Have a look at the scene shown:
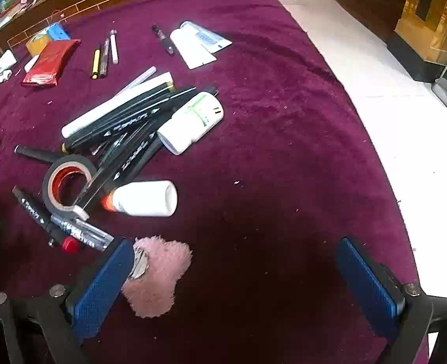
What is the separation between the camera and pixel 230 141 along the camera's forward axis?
0.728 ft

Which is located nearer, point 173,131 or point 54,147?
point 173,131

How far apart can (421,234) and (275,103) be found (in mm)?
1085

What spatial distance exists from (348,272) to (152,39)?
1.362 ft

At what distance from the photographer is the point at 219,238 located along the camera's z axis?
7.06 inches

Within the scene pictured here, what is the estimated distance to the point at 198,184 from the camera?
0.203 metres

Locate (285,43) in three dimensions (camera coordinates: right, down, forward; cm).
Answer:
(8.5, -19.2, 28.7)

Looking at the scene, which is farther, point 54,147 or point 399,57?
point 399,57

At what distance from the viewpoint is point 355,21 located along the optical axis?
1753 millimetres

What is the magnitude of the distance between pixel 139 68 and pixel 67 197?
20.5 centimetres

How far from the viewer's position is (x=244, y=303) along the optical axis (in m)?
0.154

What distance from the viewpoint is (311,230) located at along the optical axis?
0.173 metres

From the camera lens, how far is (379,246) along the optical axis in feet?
0.515

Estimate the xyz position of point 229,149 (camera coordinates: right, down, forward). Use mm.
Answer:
(5, -29, 218)

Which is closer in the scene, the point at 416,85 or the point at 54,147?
the point at 54,147

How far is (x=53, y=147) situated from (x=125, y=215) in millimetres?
155

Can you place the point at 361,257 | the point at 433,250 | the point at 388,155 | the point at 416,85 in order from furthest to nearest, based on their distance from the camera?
the point at 416,85 > the point at 388,155 > the point at 433,250 > the point at 361,257

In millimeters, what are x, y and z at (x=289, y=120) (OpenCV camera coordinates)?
(65, -60, 225)

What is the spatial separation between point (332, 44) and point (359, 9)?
39.77 inches

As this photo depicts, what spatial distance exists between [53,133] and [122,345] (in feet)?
0.881

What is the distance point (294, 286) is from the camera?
0.508ft

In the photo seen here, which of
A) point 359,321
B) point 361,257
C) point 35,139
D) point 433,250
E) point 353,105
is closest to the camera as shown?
point 361,257

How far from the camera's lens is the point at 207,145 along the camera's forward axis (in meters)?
0.222
